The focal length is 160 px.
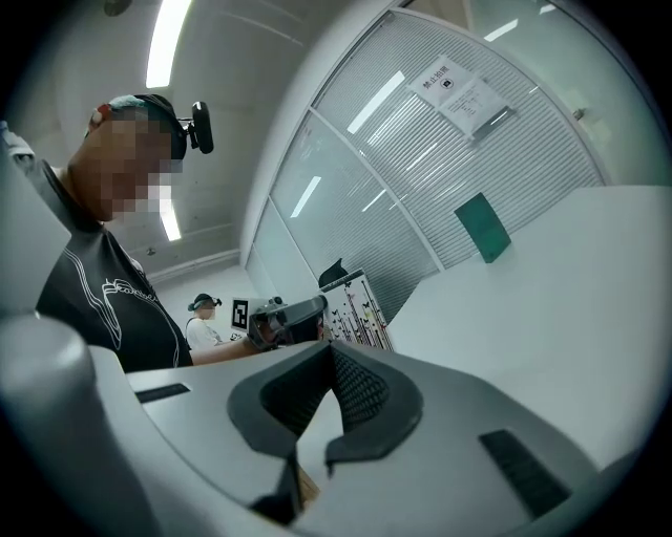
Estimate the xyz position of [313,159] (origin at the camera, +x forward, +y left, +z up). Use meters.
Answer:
(1.269, 0.185, 0.941)

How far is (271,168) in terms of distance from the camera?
1707mm

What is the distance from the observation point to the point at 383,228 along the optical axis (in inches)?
41.18

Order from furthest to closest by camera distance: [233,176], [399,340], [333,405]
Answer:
[233,176]
[399,340]
[333,405]

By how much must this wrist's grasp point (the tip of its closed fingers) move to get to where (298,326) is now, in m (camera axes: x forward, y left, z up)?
(0.182, 0.061, -0.067)

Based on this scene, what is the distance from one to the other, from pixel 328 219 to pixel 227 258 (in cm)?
308.4

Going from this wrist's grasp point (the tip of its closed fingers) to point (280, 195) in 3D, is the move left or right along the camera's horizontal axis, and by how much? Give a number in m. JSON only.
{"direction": "left", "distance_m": 0.622}

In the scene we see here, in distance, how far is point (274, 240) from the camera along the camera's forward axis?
212.9cm

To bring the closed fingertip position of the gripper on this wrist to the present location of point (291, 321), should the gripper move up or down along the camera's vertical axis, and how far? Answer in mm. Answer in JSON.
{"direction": "down", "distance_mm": 41}

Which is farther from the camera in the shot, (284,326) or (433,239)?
(433,239)

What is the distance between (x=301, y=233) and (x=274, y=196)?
681mm

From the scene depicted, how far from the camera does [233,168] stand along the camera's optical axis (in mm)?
2414

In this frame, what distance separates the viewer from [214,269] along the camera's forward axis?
3266 mm

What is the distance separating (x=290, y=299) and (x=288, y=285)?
0.780 ft

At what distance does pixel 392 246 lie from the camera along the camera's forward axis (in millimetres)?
1045

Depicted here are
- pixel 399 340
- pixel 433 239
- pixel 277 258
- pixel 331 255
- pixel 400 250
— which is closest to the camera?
pixel 399 340

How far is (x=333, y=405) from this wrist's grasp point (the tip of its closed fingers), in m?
0.36

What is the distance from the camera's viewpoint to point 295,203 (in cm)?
160.0

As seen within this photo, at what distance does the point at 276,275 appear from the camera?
94.93 inches

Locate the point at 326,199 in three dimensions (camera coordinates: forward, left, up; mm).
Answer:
(1313, 69, 560)

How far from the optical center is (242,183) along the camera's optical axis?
2.42m

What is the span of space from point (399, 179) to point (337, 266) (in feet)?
2.28

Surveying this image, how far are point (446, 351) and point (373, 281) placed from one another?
0.95 m

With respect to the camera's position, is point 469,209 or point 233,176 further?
point 233,176

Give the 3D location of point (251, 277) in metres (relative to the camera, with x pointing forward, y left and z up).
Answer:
(3.408, 1.903, -0.304)

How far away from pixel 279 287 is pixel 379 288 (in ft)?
5.79

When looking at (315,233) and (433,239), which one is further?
(315,233)
